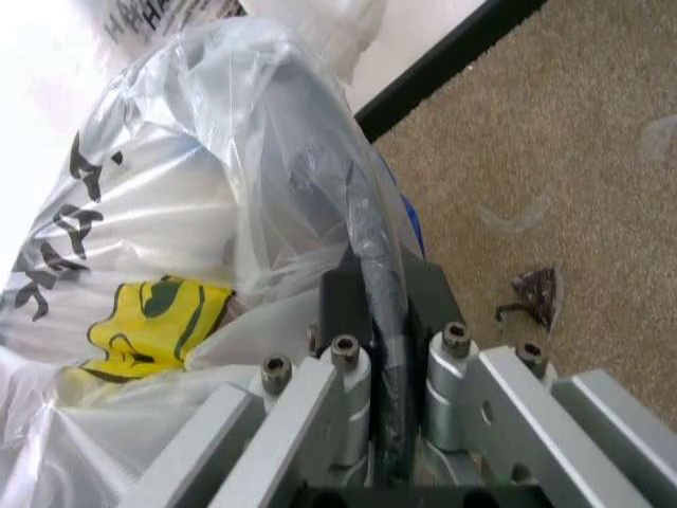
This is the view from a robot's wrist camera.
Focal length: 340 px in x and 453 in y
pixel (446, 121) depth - 451 millimeters
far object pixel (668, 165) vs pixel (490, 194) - Pixel (490, 194)
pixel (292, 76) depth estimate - 118 millimeters
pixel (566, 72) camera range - 371 millimeters
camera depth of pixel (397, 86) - 454 millimeters
